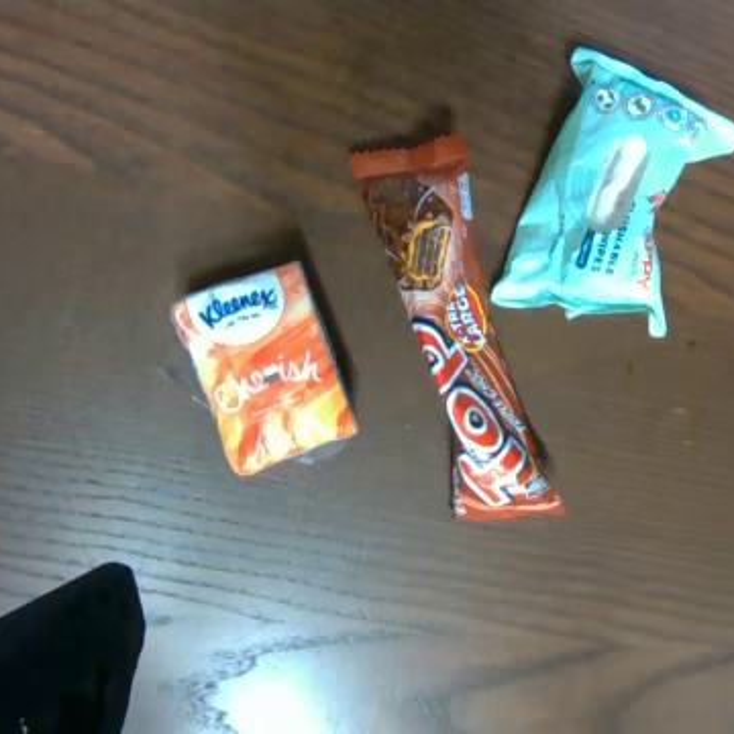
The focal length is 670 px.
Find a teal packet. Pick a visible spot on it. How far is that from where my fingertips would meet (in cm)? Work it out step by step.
Where the fingertips would meet: pixel (449, 603), depth: about 9.5 cm
Teal packet: pixel (639, 131), depth: about 28.2 cm
Ahead = object depth - fingertip depth = 28.2 - 9.5 = 18.7 cm
Right of the fingertips: about 7.9 cm
Down from the fingertips: about -13.5 cm
Total distance = sqrt(ahead^2 + right^2 + down^2) = sqrt(18.7^2 + 7.9^2 + (-13.5)^2) = 24.4 cm
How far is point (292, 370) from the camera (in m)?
0.258
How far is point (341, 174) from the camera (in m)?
0.292
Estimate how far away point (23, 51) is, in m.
0.256
